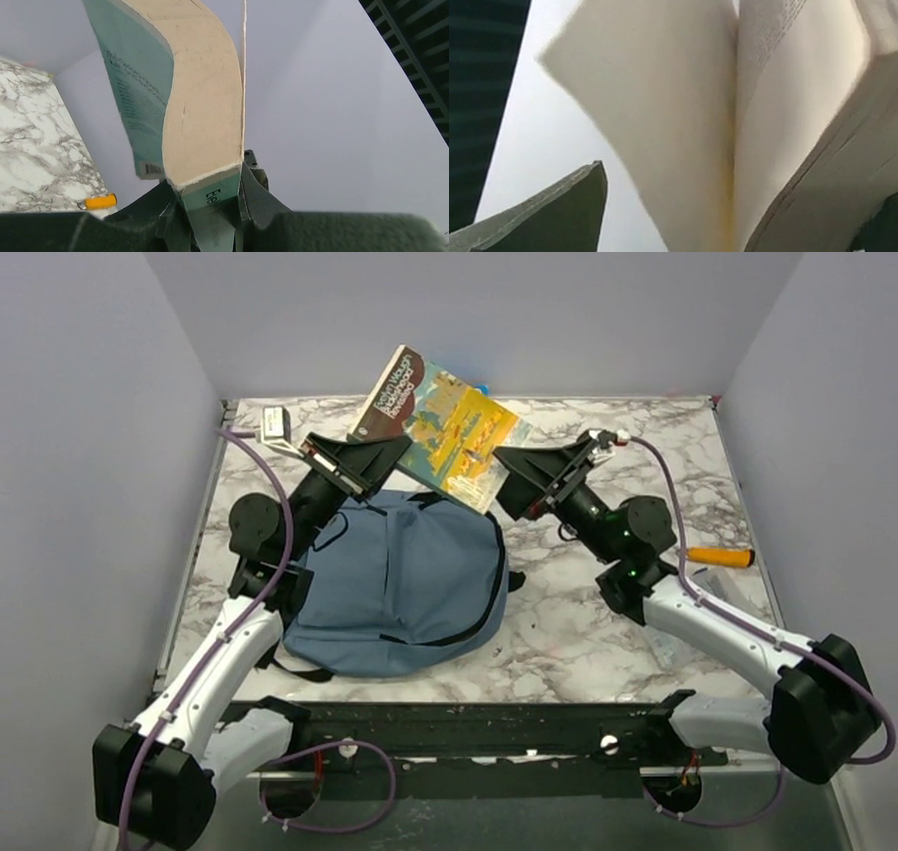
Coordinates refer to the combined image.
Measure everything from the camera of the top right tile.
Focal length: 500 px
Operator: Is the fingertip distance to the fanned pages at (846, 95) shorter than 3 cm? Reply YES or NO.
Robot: NO
